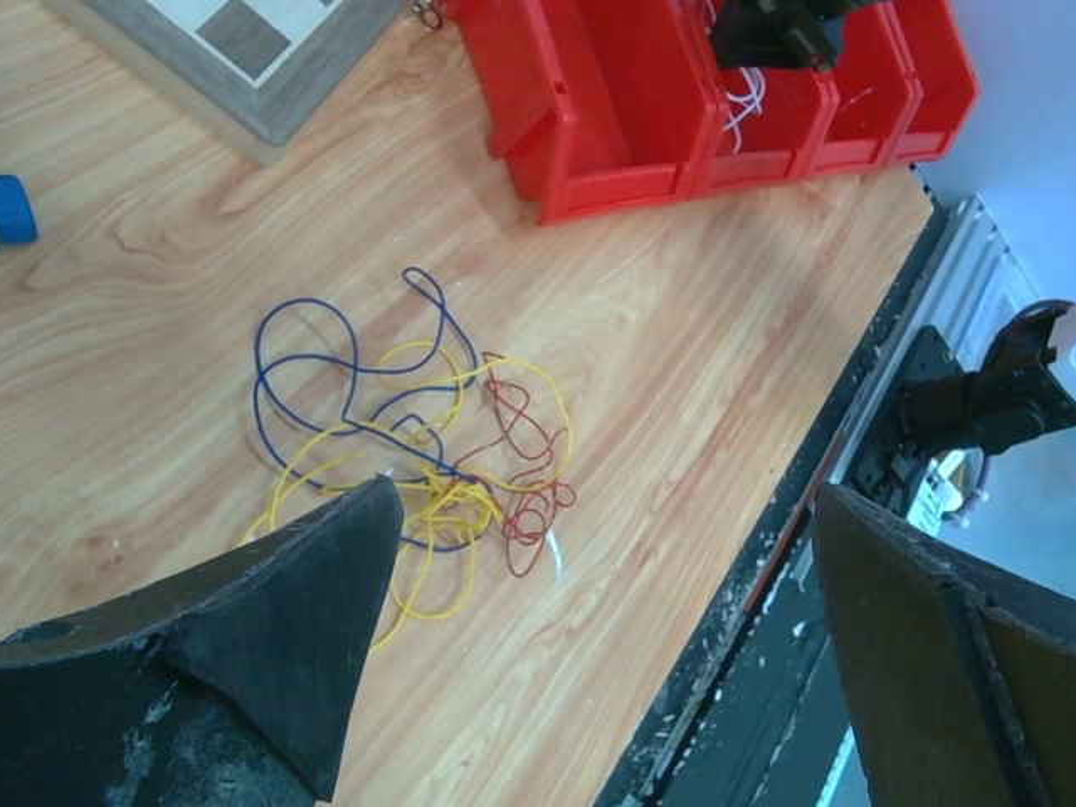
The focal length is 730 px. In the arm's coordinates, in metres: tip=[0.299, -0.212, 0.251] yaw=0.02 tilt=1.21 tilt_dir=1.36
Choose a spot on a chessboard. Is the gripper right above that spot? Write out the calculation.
Chessboard: pixel (246, 59)
Going straight down, the gripper lands at: (333, 551)
Offset right in the picture ≈ -0.071 m
Offset up in the picture ≈ 0.223 m
Picture right, in the arm's axes = (cos(yaw), sin(yaw)) = (cos(0.02), sin(0.02)) = (1.000, 0.020)
Picture up, in the arm's axes = (-sin(yaw), cos(yaw)) = (-0.020, 1.000)
Move = offset right × picture right + offset up × picture up = -0.071 × (1.000, 0.020) + 0.223 × (-0.020, 1.000) = (-0.075, 0.222) m
Target = tip + move = (0.299, -0.212) + (-0.075, 0.222) = (0.224, 0.010) m
Distance to move = √((-0.075)² + 0.222²) = 0.234 m
Lined up (within 0.02 m)? 0.234 ≥ 0.02, so no
